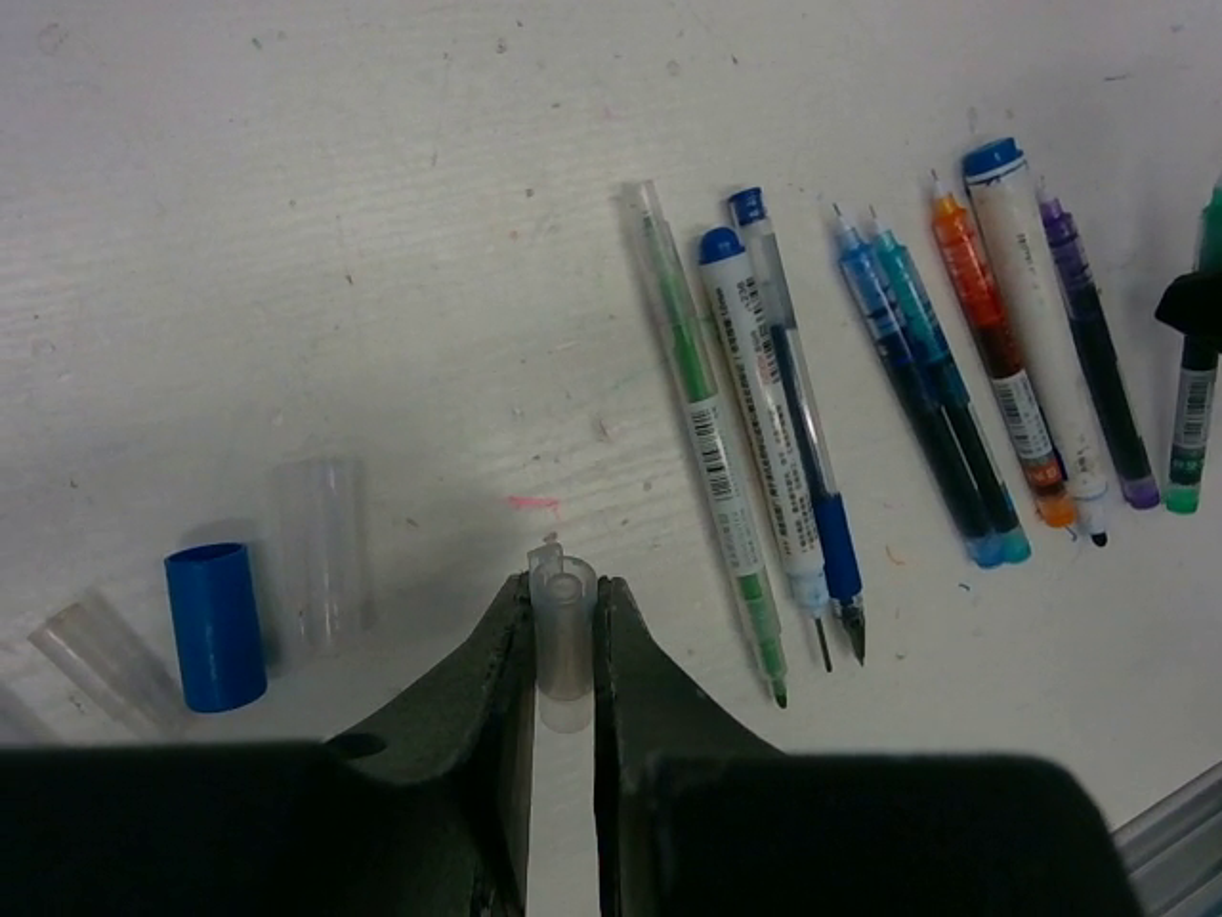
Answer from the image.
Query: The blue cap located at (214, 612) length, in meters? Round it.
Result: 0.03 m.
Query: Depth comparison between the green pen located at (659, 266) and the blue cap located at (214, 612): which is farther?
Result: The green pen.
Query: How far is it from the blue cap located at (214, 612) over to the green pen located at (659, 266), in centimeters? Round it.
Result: 12 cm.
